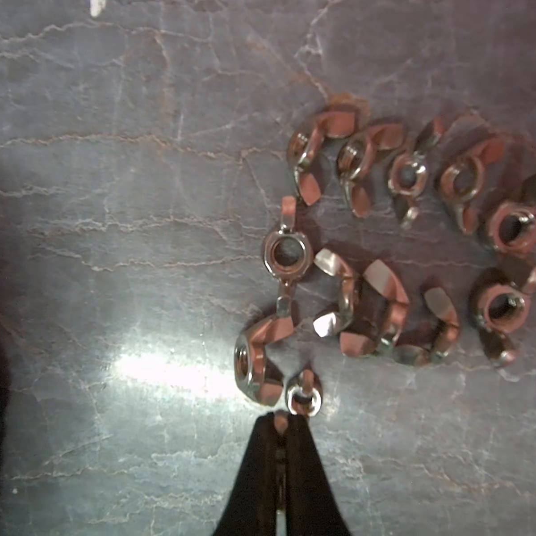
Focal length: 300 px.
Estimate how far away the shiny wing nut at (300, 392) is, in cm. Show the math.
Physical span ≈ 1.5 cm
Edges: (286, 392), (322, 392)
Span in pixels = 322 - 286 = 36 px
Depth = focal length × physical span / span in pixels = 300 × 1.5 / 36 = 12.5 cm
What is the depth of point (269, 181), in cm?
11.8
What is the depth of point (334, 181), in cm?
11.7
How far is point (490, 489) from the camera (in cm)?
13.8
